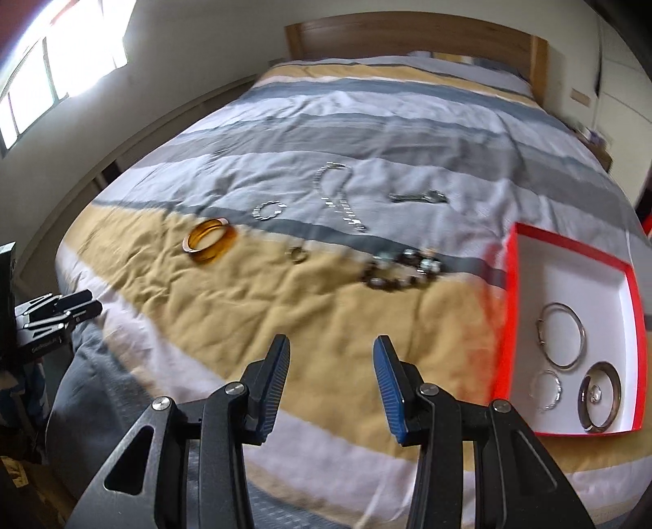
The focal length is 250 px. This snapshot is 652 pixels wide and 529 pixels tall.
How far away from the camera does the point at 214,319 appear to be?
24.1cm

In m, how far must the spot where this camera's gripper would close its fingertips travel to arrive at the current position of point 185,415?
0.083

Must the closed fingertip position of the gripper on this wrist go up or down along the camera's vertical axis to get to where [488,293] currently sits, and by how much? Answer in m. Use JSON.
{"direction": "up", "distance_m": 0.021}

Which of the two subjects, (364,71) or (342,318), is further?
(364,71)

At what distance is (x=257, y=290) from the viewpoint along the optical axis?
259 millimetres

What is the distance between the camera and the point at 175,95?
1.124 metres

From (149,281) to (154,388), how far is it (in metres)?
0.163

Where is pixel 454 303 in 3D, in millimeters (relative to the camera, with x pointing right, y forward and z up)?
(114, 213, -24)

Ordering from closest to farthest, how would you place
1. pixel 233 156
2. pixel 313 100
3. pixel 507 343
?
pixel 507 343 < pixel 233 156 < pixel 313 100

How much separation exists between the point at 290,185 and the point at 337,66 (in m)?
1.327

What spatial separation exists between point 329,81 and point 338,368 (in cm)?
132.7

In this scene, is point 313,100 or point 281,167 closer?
point 281,167

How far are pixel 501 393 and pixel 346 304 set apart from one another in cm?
15.9

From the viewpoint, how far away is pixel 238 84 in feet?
5.093

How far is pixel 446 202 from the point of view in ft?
0.977

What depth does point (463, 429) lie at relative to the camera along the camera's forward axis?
6.0 cm

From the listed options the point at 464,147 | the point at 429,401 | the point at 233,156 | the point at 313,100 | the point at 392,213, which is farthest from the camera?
the point at 313,100

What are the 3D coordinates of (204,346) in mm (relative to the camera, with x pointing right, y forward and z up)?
(-126, 221, -69)

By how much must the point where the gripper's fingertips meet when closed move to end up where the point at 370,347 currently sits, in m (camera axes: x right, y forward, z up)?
(0.032, 0.078, -0.023)

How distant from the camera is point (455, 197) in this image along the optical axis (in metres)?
0.300

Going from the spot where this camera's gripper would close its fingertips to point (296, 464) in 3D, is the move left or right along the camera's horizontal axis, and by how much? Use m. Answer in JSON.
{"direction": "left", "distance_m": 0.027}

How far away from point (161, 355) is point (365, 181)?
0.351 meters

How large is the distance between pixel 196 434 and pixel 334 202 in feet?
1.019

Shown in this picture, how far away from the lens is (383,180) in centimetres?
34.6

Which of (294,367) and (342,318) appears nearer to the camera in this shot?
(294,367)

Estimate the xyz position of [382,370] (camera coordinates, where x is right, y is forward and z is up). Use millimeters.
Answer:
(21, 101, -39)

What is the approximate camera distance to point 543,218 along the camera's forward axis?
0.819 feet
